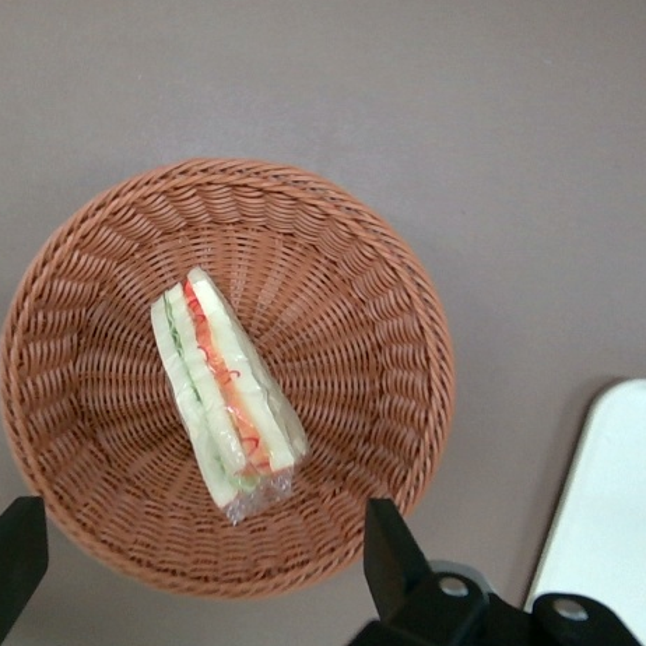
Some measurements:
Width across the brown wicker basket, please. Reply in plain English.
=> The brown wicker basket is roughly 28.9 cm across.
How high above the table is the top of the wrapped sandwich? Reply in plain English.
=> The top of the wrapped sandwich is 12.9 cm above the table.
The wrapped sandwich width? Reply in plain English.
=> To grasp the wrapped sandwich, the gripper must open about 5.5 cm.
